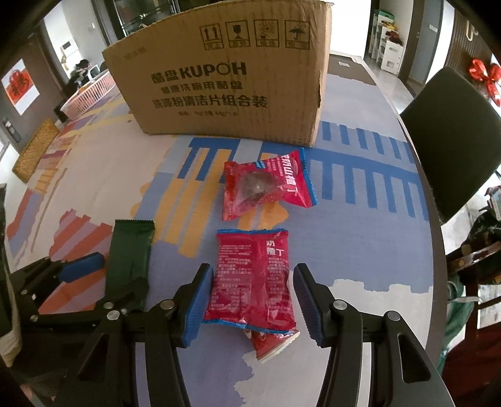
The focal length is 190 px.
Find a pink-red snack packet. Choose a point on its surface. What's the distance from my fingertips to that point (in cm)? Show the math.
Where the fingertips would meet: pixel (254, 268), depth: about 12.9 cm
Pink-red snack packet: pixel (277, 178), depth: about 14.0 cm
Forward = object depth - fingertip depth = 14.0 - 12.9 = 1.1 cm
Right of the fingertips: about 1.7 cm
Down from the fingertips: about -6.3 cm
Straight-line distance = sqrt(forward^2 + right^2 + down^2) = sqrt(1.1^2 + 1.7^2 + (-6.3)^2) = 6.6 cm
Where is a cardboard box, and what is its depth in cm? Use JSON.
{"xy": [242, 68], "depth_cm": 12.0}
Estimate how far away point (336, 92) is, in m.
0.24
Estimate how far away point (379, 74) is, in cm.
179.3
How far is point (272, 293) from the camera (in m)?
0.10
